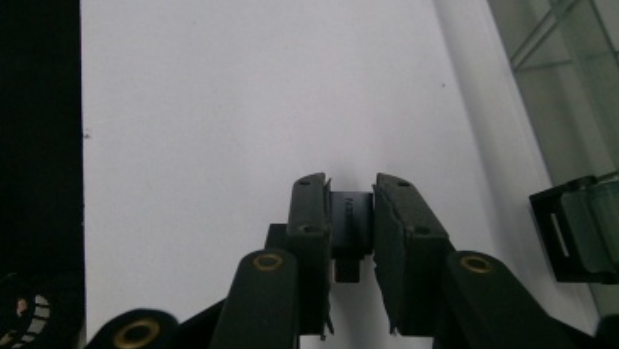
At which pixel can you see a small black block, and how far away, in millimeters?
(350, 219), 95 millimeters

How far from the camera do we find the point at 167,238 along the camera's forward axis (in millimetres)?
124

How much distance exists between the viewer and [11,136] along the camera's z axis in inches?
6.73

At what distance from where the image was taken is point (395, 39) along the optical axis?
0.447 ft

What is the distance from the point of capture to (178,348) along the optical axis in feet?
0.185

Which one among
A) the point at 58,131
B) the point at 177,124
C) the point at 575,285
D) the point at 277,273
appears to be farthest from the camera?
the point at 58,131

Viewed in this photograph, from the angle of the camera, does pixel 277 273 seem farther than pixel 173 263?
No

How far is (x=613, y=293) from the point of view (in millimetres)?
109

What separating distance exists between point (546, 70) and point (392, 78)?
0.178 feet

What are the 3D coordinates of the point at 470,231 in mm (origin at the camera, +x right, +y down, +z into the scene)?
(52, 18, 117)

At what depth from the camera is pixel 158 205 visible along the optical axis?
0.127 metres

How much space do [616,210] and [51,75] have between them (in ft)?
0.751

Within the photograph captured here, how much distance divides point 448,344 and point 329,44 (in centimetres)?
10.9

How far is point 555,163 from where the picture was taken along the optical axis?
12.1 cm

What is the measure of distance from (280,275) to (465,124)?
9.4 centimetres

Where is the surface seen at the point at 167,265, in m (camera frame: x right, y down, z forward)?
(-0.047, 0.030, 0.121)

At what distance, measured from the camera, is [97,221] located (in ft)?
0.416

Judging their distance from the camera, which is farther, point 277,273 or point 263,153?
point 263,153
